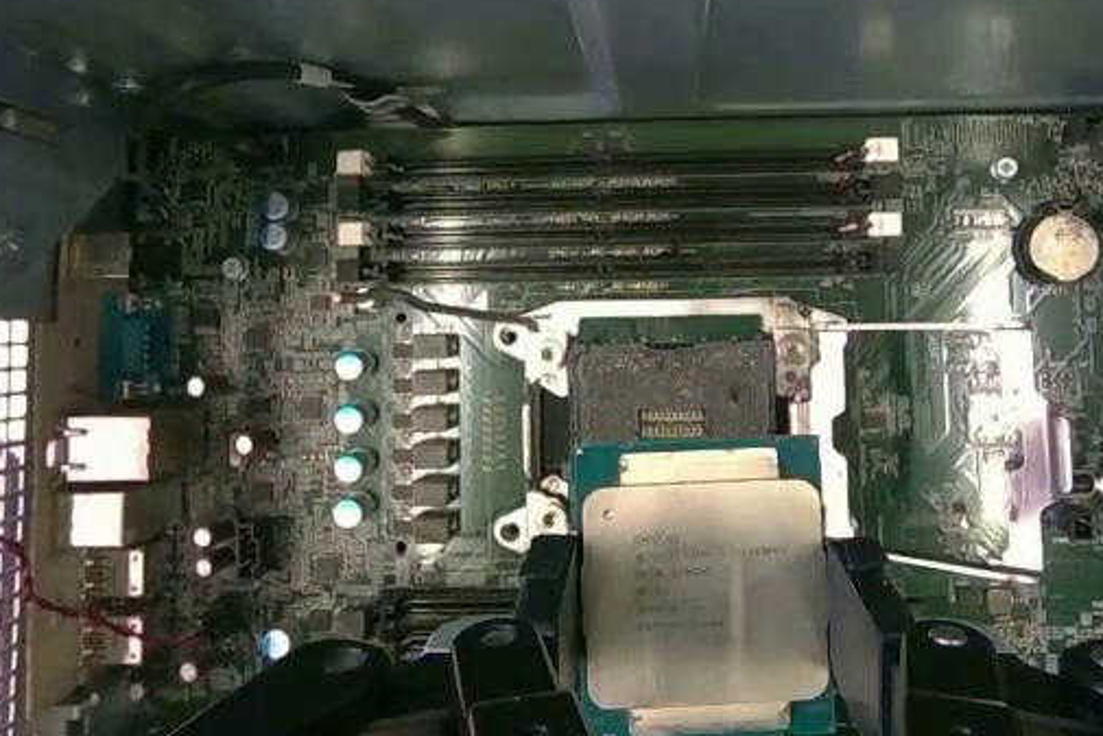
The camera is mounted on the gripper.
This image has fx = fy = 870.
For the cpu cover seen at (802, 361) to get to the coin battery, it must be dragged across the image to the right.
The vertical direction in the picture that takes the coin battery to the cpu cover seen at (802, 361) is down.
